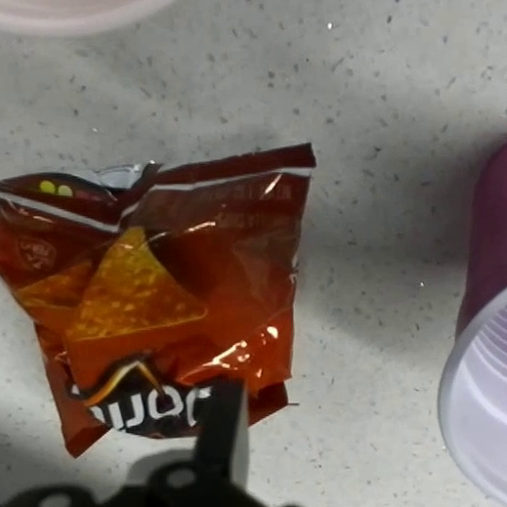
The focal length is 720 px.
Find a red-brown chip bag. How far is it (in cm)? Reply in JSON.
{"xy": [145, 251], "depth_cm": 23.4}
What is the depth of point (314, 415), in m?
0.34
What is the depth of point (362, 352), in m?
0.32
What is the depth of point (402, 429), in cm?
33.8
